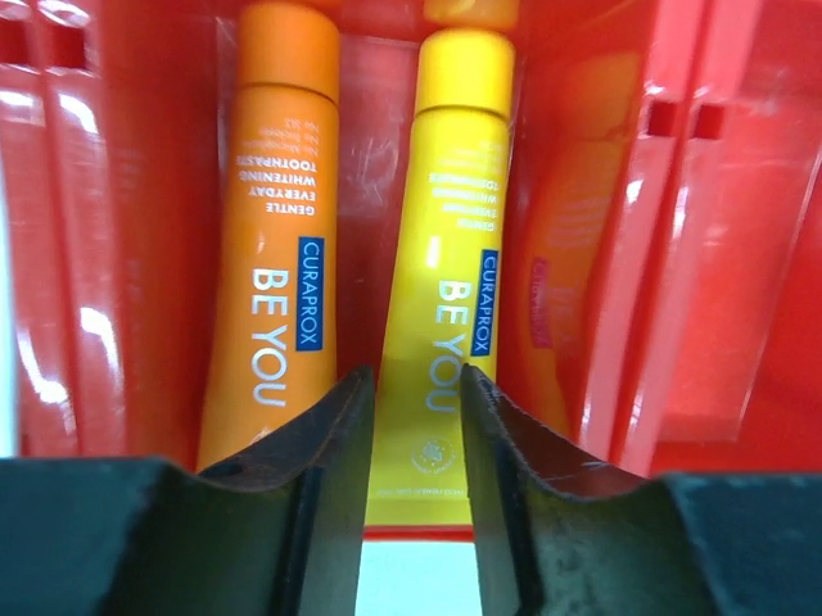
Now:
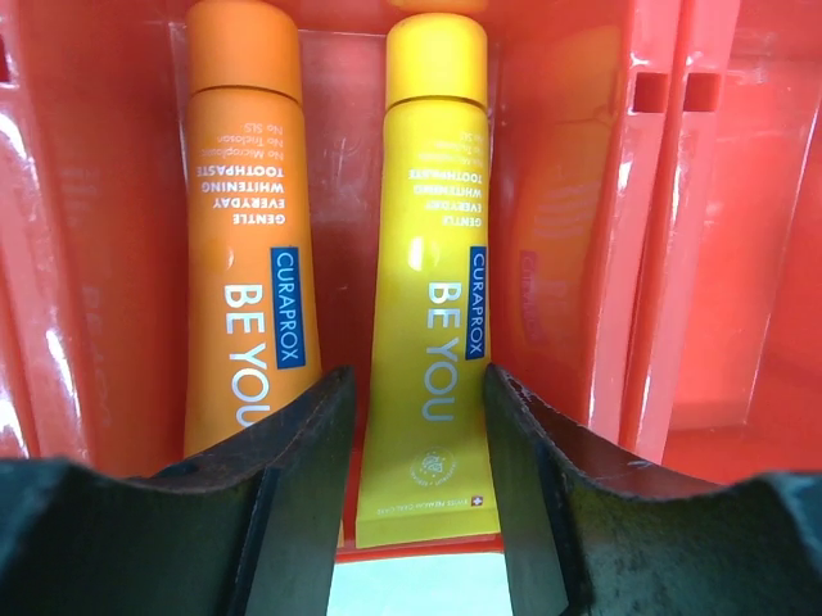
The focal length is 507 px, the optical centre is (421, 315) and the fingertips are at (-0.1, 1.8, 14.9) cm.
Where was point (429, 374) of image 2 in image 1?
[435, 366]
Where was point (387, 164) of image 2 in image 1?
[411, 166]
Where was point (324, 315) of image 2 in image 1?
[342, 303]
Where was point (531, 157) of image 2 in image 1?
[546, 169]
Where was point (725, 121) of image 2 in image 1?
[731, 149]
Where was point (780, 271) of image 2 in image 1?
[778, 296]
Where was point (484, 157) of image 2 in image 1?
[502, 166]
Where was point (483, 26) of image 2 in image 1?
[512, 43]
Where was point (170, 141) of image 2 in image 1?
[208, 130]
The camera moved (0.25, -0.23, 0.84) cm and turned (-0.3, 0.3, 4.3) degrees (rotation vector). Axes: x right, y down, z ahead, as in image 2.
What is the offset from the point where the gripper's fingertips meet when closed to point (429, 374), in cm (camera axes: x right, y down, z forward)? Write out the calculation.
Same point in image 1: (435, 366)
Lens distortion: small
Without the rotation = (435, 366) rotated by (0.3, -0.3, -4.3) degrees = (436, 362)
Disparity in y = 362 − 374 = -12 px
Pixels from centre = 362 − 315 = 47 px
Depth = (focal length × move down − pixels from centre × move ahead) / disparity = (507 × (-0.23) − 47 × 0.84) / (-12) = (-116.61 − 39.48) / (-12) = -156.09 / (-12) = 13.0 cm
Right of the camera = (x − centre x) × depth / focal length = (429 − 421) × 13.0 / 507 = 0.2 cm
Down from the camera = (y − centre y) × depth / focal length = (374 − 315) × 13.0 / 507 = 1.5 cm
From the fingertips = (right, down, depth) − fingertips = (0.2, 1.5, 13.0) − (-0.1, 1.8, 14.9) = (0.3, -0.3, -1.9) cm
Between the fingers? maybe
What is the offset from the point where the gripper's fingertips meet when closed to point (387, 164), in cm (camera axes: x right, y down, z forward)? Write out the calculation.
Same point in image 1: (411, 166)
Lens distortion: small
Without the rotation = (411, 166) rotated by (0.3, -0.3, -4.3) degrees = (397, 164)
Disparity in x = 397 − 387 = 10 px
Pixels from centre = 397 − 421 = -24 px
Depth = (focal length × move right − pixels from centre × move ahead) / disparity = (507 × 0.25 − (-24) × 0.84) / 10 = (126.75 − (-20.16)) / 10 = 146.91 / 10 = 14.7 cm
Right of the camera = (x − centre x) × depth / focal length = (387 − 421) × 14.7 / 507 = -1.0 cm
Down from the camera = (y − centre y) × depth / focal length = (164 − 315) × 14.7 / 507 = -4.4 cm
From the fingertips = (right, down, depth) − fingertips = (-1.0, -4.4, 14.7) − (-0.1, 1.8, 14.9) = (-0.9, -6.2, -0.2) cm
Between the fingers? no
